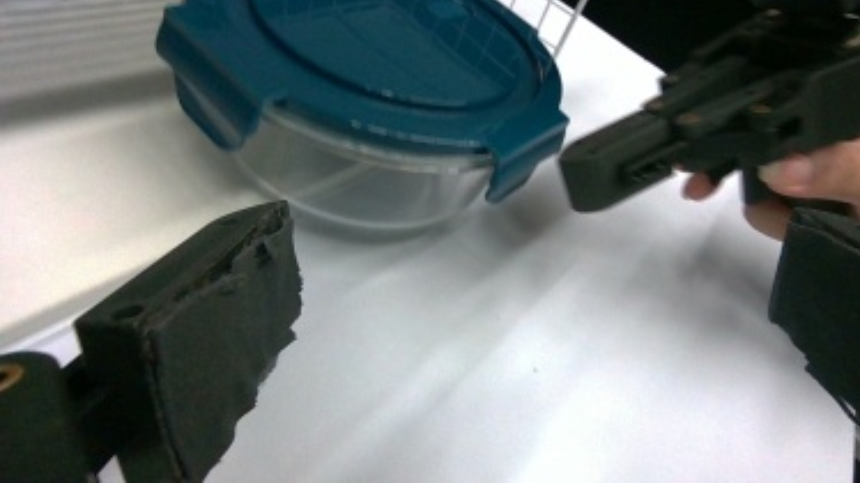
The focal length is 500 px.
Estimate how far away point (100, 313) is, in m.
0.050
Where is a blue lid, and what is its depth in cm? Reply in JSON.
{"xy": [323, 28], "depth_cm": 20.6}
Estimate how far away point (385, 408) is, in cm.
17.6
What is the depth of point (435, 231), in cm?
24.3
